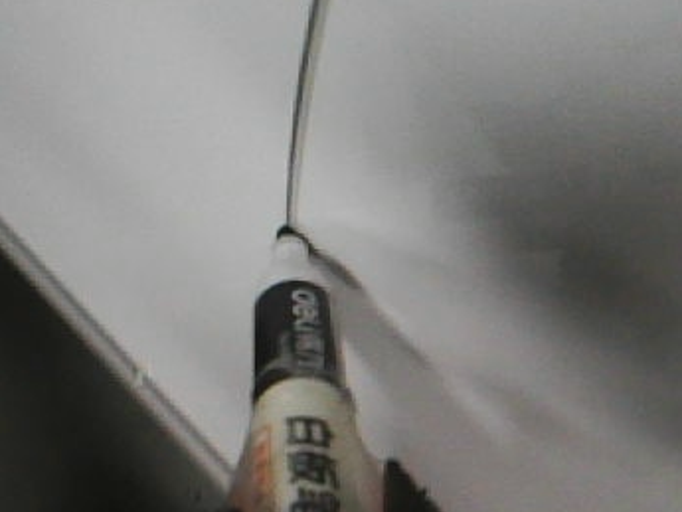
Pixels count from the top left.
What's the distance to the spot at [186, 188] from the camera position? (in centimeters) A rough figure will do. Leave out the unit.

22

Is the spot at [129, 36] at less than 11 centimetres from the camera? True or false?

False

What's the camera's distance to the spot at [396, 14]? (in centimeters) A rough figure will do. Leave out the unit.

14

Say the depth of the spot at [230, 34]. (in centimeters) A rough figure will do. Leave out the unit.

18

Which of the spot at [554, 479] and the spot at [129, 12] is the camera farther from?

spot at [129, 12]

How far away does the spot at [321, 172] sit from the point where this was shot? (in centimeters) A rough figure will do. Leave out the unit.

18

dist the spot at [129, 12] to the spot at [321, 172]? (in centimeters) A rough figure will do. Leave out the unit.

6

